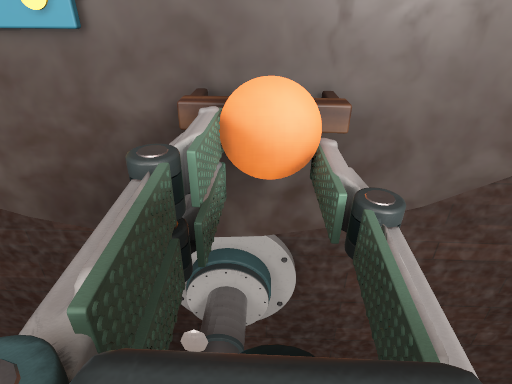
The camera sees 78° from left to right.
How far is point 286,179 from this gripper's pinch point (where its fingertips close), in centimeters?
12.1

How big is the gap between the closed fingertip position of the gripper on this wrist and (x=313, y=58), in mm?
120

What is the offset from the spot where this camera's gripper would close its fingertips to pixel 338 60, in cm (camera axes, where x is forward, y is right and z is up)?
(6.8, 5.7, 9.1)

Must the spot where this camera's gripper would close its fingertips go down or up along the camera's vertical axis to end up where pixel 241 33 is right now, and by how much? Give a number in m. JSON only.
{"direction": "up", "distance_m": 0.108}

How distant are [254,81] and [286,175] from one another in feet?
0.18

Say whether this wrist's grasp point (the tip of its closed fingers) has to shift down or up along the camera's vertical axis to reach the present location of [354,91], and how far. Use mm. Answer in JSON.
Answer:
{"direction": "up", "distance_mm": 70}

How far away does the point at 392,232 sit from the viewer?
117mm

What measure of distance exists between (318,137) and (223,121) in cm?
5.2

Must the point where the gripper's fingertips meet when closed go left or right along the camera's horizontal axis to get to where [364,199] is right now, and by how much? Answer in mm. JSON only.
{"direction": "right", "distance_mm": 36}

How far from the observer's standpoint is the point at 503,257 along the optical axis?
1.30m

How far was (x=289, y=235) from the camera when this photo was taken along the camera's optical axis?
128.4cm

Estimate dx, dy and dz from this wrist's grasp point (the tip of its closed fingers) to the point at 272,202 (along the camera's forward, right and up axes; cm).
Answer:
(13.2, 0.9, -2.0)

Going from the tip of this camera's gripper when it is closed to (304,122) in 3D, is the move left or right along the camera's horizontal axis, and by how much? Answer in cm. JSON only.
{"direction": "right", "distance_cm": 1.9}

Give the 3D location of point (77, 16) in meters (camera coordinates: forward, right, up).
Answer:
(0.231, -0.131, 0.129)

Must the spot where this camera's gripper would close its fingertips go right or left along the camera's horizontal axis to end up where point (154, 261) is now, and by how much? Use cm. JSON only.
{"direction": "left", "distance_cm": 3.8}

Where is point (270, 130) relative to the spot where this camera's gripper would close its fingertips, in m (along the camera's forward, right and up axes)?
(-0.007, 0.001, 0.023)

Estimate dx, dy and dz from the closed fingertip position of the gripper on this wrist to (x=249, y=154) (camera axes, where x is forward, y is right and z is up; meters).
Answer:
(-0.002, -0.010, 0.010)

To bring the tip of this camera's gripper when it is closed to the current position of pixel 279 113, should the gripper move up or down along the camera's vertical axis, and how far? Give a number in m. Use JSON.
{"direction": "up", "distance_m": 0.031}

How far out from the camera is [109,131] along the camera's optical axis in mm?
277

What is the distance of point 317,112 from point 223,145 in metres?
0.05
